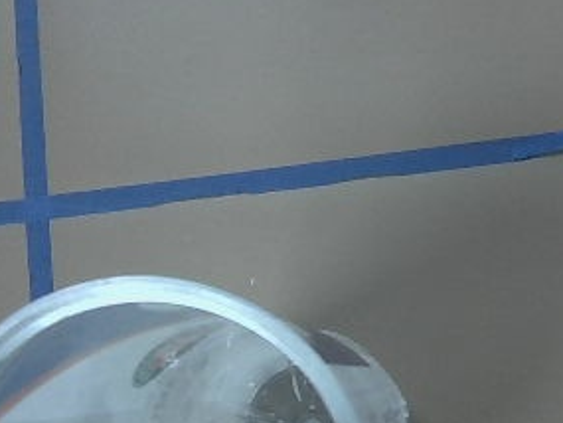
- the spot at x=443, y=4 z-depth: 36.9 centimeters
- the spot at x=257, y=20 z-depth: 38.4 centimeters
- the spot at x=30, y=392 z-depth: 21.7 centimeters
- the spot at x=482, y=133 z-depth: 35.6 centimeters
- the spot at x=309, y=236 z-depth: 36.3 centimeters
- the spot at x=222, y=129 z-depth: 37.9 centimeters
